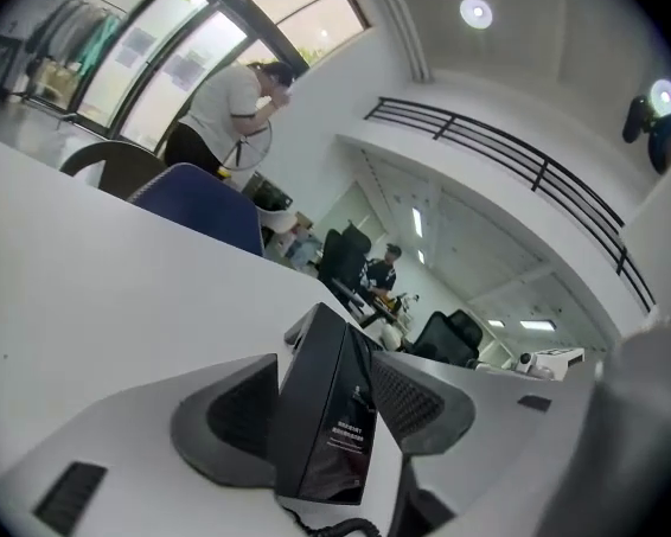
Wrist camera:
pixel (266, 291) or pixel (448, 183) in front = pixel (266, 291)
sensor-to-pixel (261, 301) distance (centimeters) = 31.4
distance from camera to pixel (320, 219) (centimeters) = 426.6
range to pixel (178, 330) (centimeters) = 14.9
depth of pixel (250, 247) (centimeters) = 53.2
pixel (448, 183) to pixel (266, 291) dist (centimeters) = 254.3
